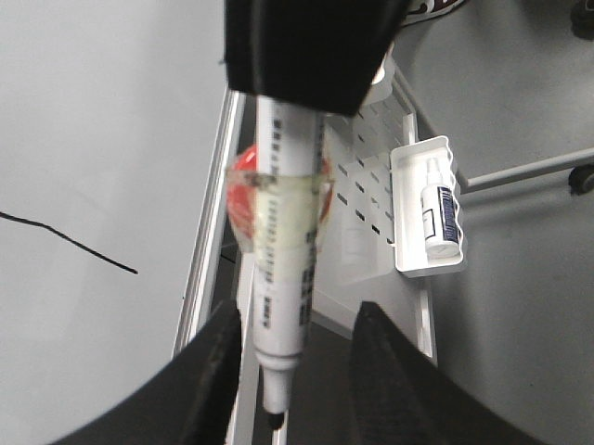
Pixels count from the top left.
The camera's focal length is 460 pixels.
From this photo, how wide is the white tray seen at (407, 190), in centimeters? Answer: Best guess: 8.8 centimeters.
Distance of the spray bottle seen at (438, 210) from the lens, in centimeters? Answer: The depth is 58.9 centimeters.
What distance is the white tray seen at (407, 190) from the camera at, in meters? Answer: The camera is 0.648 meters from the white tray seen at (407, 190).
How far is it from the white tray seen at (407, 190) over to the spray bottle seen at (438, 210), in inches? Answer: About 2.8 inches apart.
